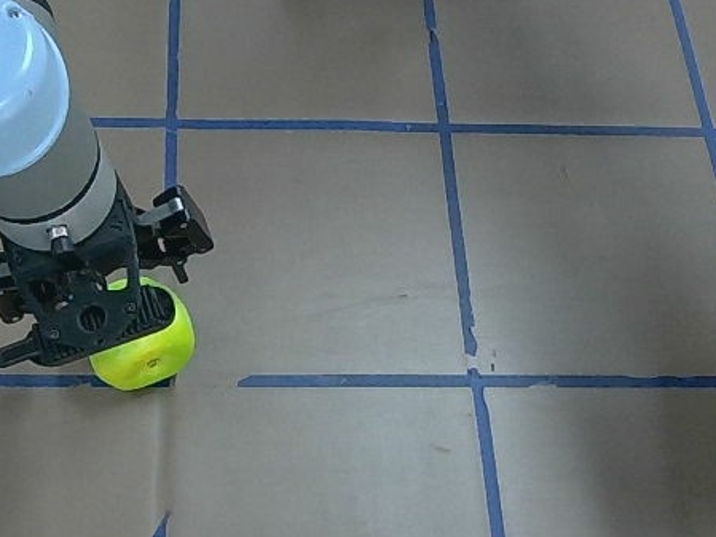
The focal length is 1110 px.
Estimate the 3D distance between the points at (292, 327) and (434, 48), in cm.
31.5
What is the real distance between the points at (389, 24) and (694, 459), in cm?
46.4
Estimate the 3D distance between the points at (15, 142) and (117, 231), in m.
0.130
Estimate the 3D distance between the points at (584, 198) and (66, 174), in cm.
53.8
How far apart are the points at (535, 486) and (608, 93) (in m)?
0.379
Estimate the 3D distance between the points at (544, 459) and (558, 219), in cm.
21.4
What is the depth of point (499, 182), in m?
0.955
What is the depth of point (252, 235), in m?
0.920
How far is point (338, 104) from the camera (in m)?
0.991
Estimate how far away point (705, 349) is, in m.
0.890
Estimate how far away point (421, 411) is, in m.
0.852
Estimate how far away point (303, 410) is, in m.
0.844
